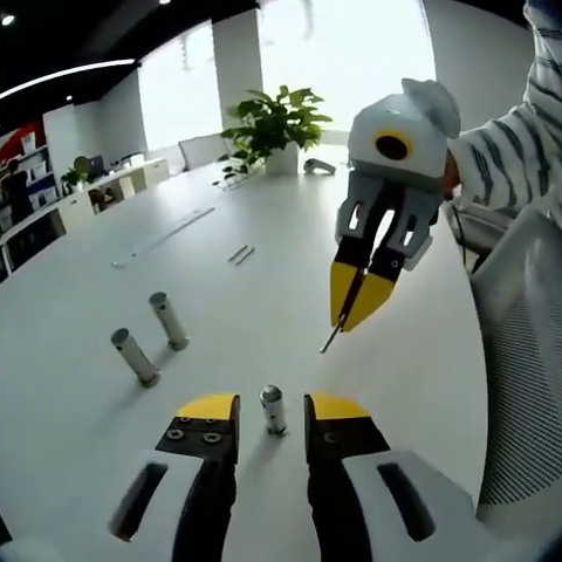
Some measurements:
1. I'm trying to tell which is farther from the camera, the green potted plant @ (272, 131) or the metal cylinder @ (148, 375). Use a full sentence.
Between the green potted plant @ (272, 131) and the metal cylinder @ (148, 375), the greater distance from the camera belongs to the green potted plant.
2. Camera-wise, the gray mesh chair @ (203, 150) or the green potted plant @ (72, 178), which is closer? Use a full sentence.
Between the gray mesh chair @ (203, 150) and the green potted plant @ (72, 178), the one that comes first in depth is the gray mesh chair.
